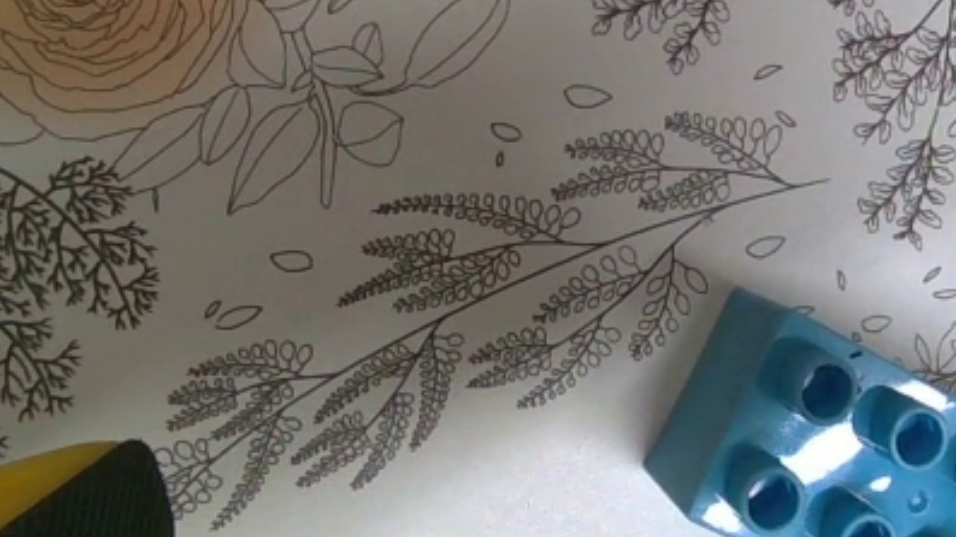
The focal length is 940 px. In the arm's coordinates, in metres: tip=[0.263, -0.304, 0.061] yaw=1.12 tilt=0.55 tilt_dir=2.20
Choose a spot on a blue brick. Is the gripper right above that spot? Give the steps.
Blue brick: pixel (803, 449)
Spot straight below the gripper: (529, 381)
Gap right in the picture ≈ 0.034 m
Gap up in the picture ≈ -0.008 m
Picture right, in the arm's axes = (cos(yaw), sin(yaw)) = (cos(1.12), sin(1.12)) = (0.436, 0.900)
Picture up, in the arm's axes = (-sin(yaw), cos(yaw)) = (-0.900, 0.436)
Move = gap right × picture right + gap up × picture up = 0.034 × (0.436, 0.900) + (-0.008) × (-0.900, 0.436) = (0.022, 0.027) m
Target = tip + move = (0.263, -0.304) + (0.022, 0.027) = (0.285, -0.277) m
Distance to move = √(0.022² + 0.027²) = 0.035 m
Lined up (within 0.02 m)? 0.035 ≥ 0.02, so no
